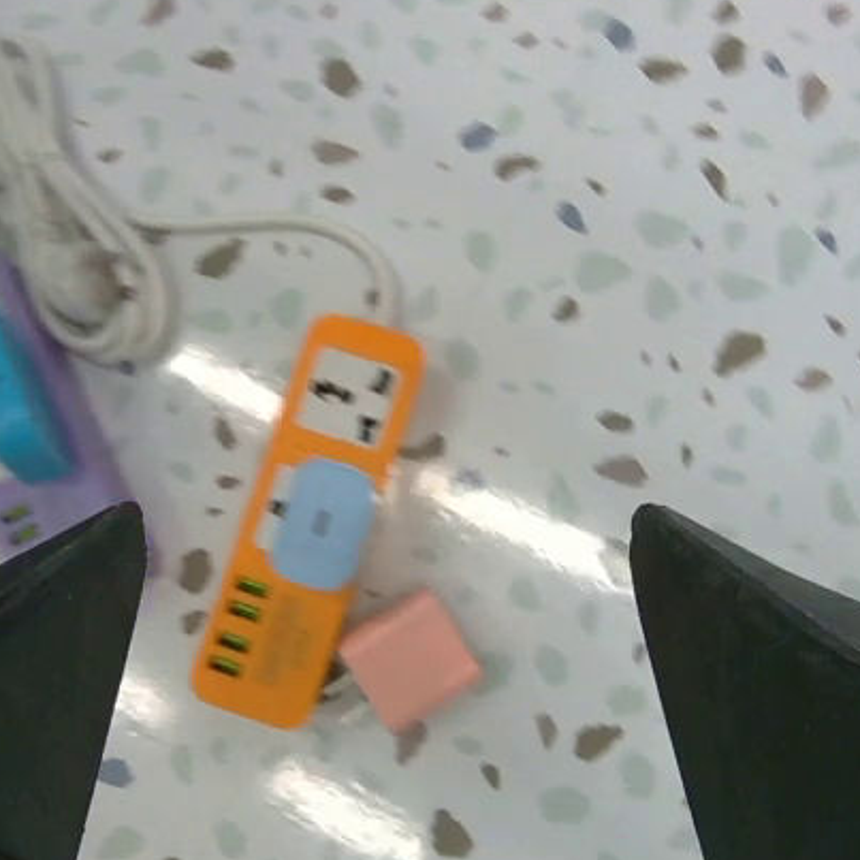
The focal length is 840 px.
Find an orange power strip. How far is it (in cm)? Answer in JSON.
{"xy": [263, 658], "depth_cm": 31.6}
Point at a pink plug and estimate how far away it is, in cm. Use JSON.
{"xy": [406, 656], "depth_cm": 31.7}
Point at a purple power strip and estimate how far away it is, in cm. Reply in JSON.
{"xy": [26, 513], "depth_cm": 33.5}
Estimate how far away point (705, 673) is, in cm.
11.2
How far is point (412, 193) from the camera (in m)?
0.377
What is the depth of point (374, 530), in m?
0.353
